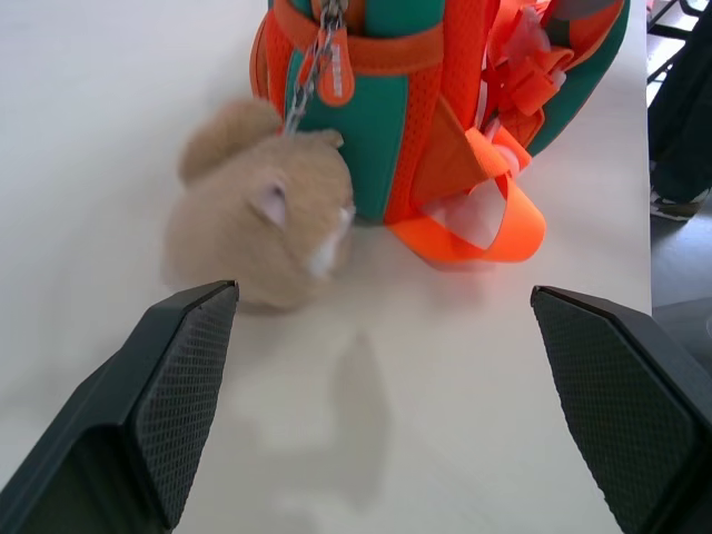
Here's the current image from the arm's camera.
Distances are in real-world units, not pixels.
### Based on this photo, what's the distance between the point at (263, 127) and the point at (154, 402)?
15.2 cm

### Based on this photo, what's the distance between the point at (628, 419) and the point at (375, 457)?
13.4 cm

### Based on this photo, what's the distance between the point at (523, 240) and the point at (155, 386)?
19.7 cm

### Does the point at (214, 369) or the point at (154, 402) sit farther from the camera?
The point at (214, 369)

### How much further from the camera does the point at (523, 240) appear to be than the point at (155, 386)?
15.8 cm

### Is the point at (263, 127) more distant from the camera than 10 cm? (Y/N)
Y

